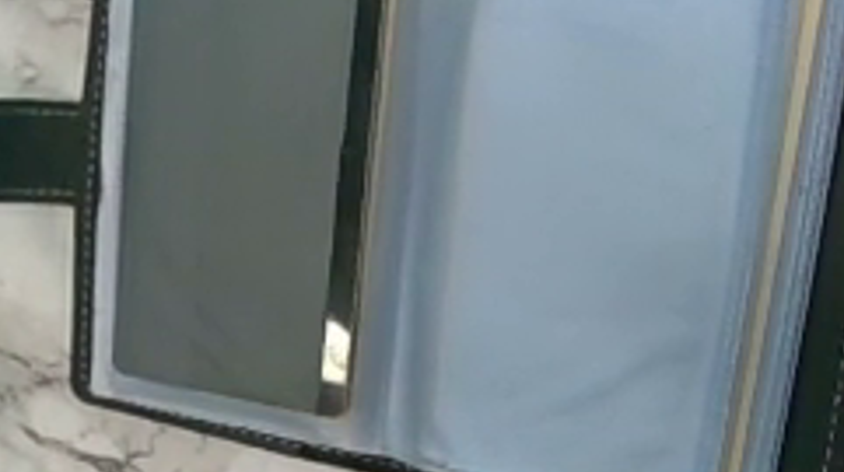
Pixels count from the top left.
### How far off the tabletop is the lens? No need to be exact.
23 cm

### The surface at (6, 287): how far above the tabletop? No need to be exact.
0 cm

